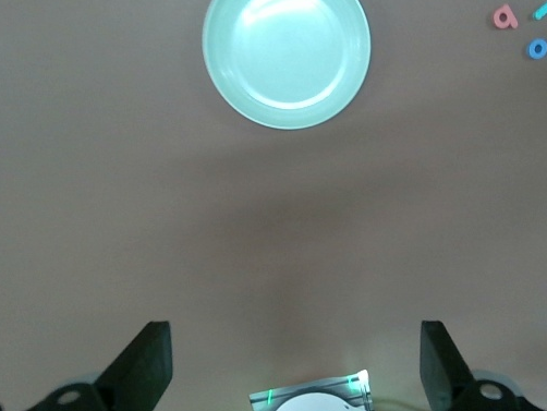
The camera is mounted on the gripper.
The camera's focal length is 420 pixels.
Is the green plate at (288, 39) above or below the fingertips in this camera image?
In the camera image, the green plate at (288, 39) is above the fingertips.
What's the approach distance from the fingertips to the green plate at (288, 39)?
Still 0.374m.
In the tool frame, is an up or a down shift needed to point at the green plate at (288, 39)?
You'd move up.
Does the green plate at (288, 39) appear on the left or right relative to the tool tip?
Left, no doubt.
